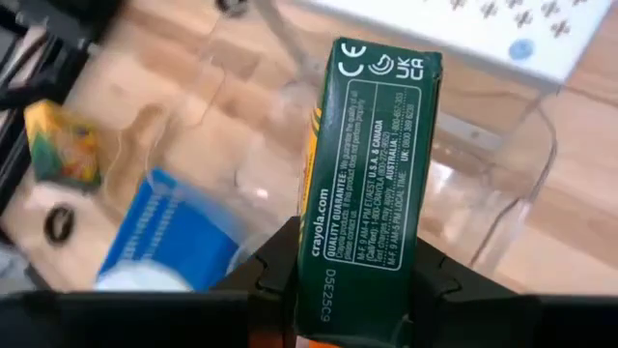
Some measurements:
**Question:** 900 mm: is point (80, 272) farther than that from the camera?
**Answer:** no

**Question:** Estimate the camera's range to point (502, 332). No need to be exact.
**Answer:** roughly 42 mm

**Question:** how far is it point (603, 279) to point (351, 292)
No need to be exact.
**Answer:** roughly 267 mm

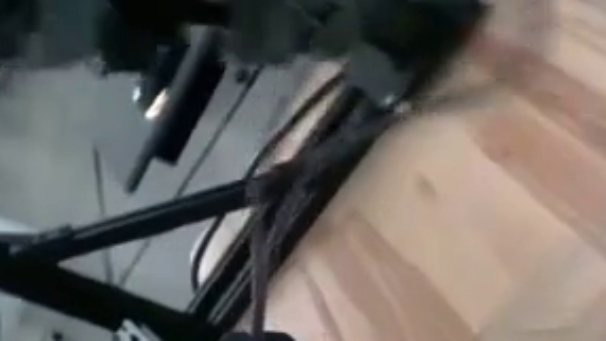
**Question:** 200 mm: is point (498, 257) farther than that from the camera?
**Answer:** yes

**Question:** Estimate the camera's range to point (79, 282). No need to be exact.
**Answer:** roughly 620 mm

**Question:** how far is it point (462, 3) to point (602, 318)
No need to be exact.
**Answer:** roughly 299 mm

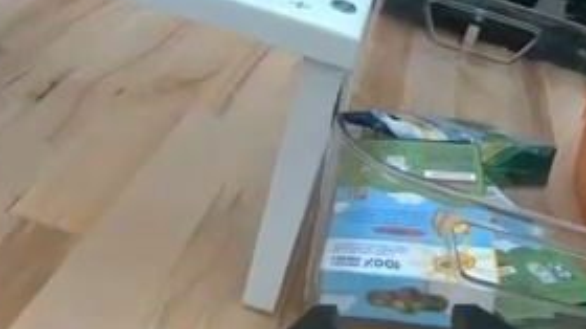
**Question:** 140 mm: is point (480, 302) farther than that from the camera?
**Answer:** yes

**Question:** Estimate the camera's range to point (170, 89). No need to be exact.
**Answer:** roughly 461 mm

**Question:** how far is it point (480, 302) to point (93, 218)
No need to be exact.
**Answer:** roughly 188 mm

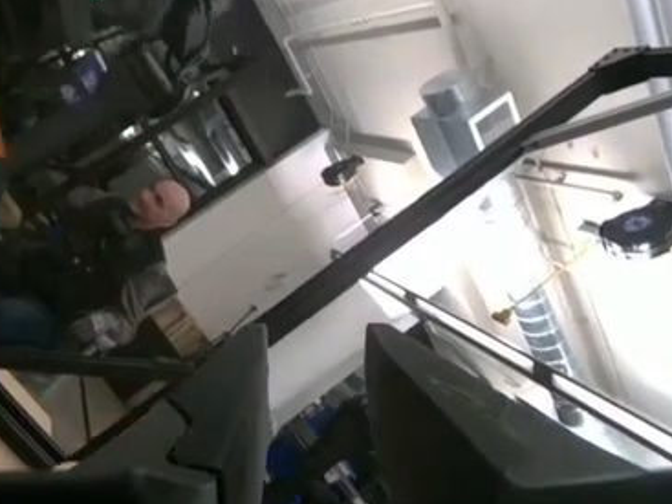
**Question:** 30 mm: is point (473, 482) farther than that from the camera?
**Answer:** yes

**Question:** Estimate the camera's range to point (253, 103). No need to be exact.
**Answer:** roughly 4536 mm

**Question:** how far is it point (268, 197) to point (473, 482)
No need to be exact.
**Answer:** roughly 4613 mm

